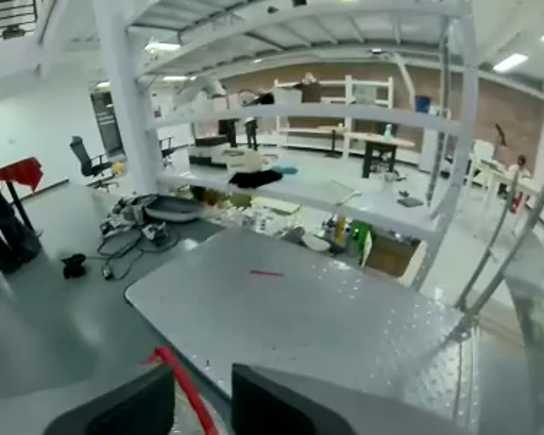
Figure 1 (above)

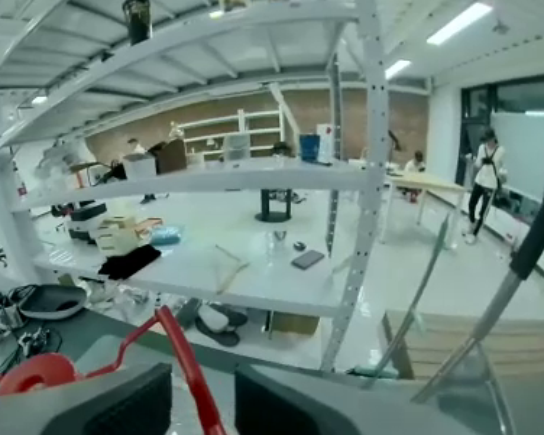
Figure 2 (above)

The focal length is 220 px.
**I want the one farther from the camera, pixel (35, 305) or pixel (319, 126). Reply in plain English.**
Of pixel (35, 305) and pixel (319, 126), the more remote from the camera is pixel (319, 126).

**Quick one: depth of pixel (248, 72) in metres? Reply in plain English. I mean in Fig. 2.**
Measured from the camera, pixel (248, 72) is 1.00 meters away.

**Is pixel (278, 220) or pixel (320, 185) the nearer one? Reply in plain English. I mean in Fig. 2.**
Between pixel (278, 220) and pixel (320, 185), the one closer to the camera is pixel (320, 185).

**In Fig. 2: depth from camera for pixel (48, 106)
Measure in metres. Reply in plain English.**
Pixel (48, 106) appears at a camera distance of 0.55 meters.

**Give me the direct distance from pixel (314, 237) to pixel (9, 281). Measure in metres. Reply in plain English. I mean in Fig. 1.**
Pixel (314, 237) and pixel (9, 281) sit about 2.18 meters from each other.

